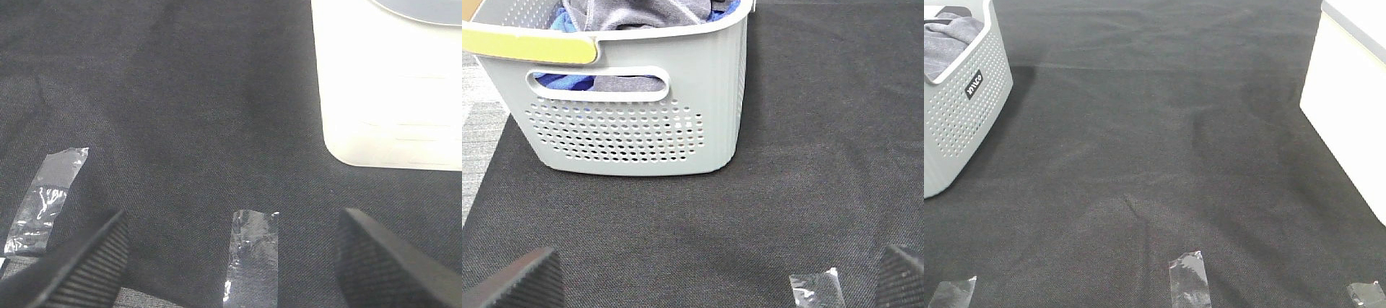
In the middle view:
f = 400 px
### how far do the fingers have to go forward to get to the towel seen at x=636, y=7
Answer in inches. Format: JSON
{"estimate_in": 15.3}

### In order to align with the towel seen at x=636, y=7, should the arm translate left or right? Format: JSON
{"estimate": "left"}

